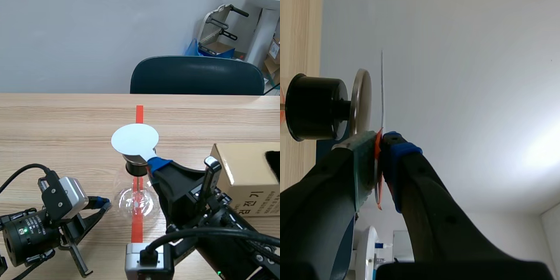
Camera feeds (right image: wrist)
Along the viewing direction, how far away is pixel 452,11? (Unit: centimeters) 96.1 centimeters
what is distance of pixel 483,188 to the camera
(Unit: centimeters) 222.1 centimeters
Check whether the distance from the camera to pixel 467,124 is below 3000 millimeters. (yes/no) yes
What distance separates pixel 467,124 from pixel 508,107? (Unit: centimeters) 25.5 centimeters
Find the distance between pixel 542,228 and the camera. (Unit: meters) 2.647 meters
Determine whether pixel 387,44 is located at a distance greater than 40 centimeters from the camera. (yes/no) yes
